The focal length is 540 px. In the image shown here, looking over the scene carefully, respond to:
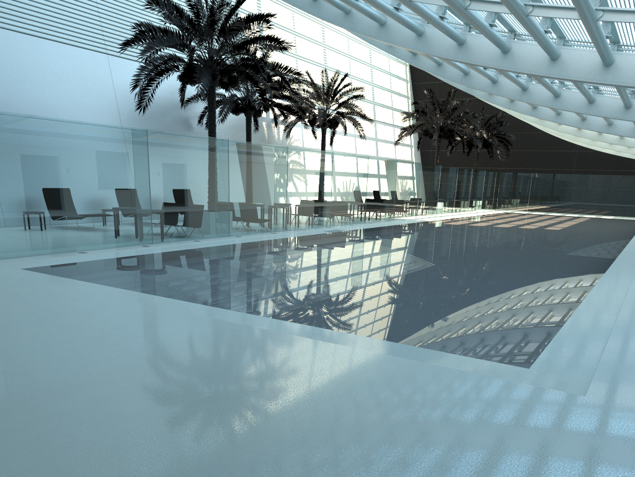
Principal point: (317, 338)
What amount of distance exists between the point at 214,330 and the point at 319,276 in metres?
4.17

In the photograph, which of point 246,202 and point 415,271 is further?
point 246,202

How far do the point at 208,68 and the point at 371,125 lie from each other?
79.4 ft

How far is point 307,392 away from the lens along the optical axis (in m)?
4.36

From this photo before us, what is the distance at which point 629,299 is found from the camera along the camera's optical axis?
856 centimetres

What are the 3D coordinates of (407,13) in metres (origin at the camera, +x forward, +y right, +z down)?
(11.91, 1.99, -7.15)

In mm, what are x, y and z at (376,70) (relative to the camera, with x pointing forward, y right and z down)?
(37110, 4022, -18420)

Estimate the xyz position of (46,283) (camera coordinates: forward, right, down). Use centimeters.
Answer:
(822, -411, -85)

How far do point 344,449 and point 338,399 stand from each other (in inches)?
32.9

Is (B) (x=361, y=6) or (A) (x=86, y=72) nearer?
(B) (x=361, y=6)

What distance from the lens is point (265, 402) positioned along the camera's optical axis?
4.12 metres

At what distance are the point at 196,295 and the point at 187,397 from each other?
157 inches

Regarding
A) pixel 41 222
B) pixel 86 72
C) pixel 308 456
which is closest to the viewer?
pixel 308 456

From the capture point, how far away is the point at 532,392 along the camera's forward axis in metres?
4.51

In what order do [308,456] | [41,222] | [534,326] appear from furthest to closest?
[41,222] > [534,326] > [308,456]

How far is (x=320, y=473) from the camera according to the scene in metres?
3.15

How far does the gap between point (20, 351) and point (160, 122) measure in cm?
1847

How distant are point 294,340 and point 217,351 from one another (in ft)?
2.85

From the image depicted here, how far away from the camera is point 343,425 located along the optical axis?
379 cm

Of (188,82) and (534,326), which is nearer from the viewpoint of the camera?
(534,326)

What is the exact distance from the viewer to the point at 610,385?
187 inches

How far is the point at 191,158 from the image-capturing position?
45.5 ft

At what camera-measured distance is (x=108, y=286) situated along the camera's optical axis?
8.36 metres
